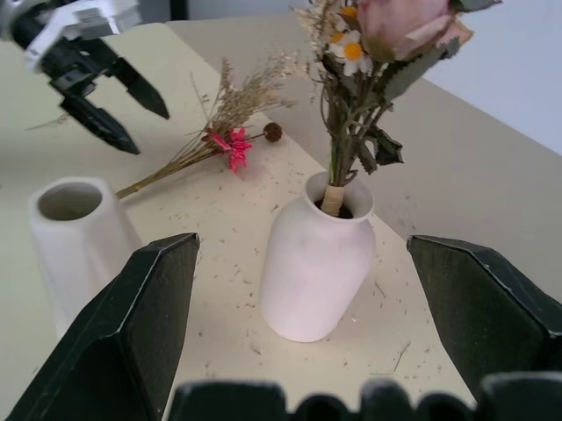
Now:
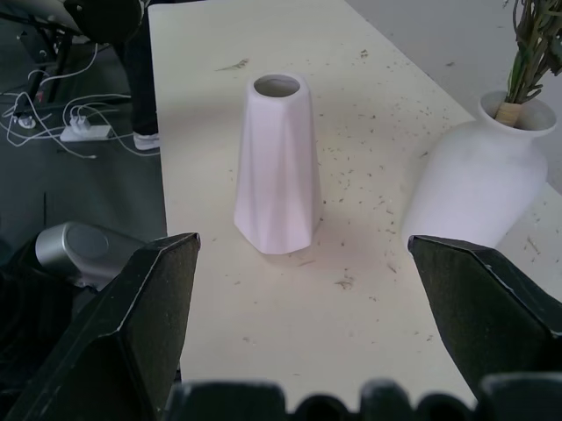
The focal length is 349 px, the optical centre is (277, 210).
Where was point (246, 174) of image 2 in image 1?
[56, 302]
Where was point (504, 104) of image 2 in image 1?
[329, 187]
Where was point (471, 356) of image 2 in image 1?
on the gripper
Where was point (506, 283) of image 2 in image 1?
on the gripper
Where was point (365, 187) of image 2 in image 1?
[219, 256]
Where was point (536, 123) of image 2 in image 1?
[358, 204]
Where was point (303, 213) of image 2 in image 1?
hidden
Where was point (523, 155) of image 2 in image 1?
[352, 239]
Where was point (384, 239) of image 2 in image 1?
[244, 317]
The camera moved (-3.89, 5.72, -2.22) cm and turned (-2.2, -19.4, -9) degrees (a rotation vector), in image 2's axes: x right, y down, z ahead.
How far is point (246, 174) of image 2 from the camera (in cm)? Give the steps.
Same point in image 1: (56, 302)
Lens distortion: small
With the camera's turn undone = (56, 302) rotated by (2.2, 19.4, 9) degrees = (189, 254)
Shift in y = 254 - 174 = 80 px
Pixels from centre = 254 - 210 = 44 px
Depth = (focal length × move down - pixels from centre × move ahead) / shift = (349 × 5.72 - 44 × (-2.22)) / 80 = (1996.28 - (-97.68)) / 80 = 2093.96 / 80 = 26.2 cm
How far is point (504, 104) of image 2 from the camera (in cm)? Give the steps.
Same point in image 1: (329, 187)
Lens distortion: small
With the camera's turn undone = (329, 187) rotated by (2.2, 19.4, 9) degrees = (466, 189)
Shift in y = 189 - 104 = 85 px
Pixels from centre = 189 - 210 = -21 px
Depth = (focal length × move down - pixels from centre × move ahead) / shift = (349 × 5.72 - (-21) × (-2.22)) / 85 = (1996.28 - 46.62) / 85 = 1949.66 / 85 = 22.9 cm
